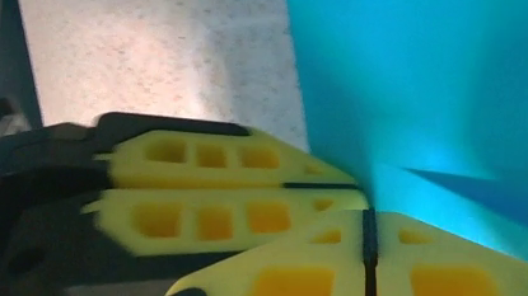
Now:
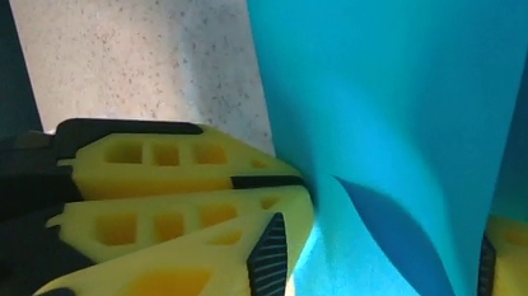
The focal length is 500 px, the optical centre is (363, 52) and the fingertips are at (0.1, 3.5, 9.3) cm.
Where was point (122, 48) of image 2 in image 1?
[140, 57]
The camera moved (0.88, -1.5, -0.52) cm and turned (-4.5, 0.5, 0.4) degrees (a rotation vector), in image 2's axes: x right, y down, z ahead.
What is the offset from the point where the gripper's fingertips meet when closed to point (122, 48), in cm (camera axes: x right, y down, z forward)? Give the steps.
Same point in image 1: (140, 57)
Lens distortion: small
Corrected for the turn = (140, 57) rotated by (4.5, -0.5, -0.4) degrees = (134, 19)
Shift in y = 19 - 48 = -29 px
Pixels from centre = 19 - 52 = -33 px
Depth = (focal length * move down - pixels from centre * move ahead) / shift = (500 * (-1.5) - (-33) * (-0.52)) / (-29) = (-750 - 17.16) / (-29) = -767.16 / (-29) = 26.5 cm
Right of the camera = (x - centre x) * depth / focal length = (122 - 363) * 26.5 / 500 = -12.8 cm
Down from the camera = (y - centre y) * depth / focal length = (48 - 52) * 26.5 / 500 = -0.2 cm
Offset = (right, down, depth) - fingertips = (-12.8, -0.2, 26.5) - (0.1, 3.5, 9.3) = (-12.9, -3.7, 17.2) cm
Between the fingers? no
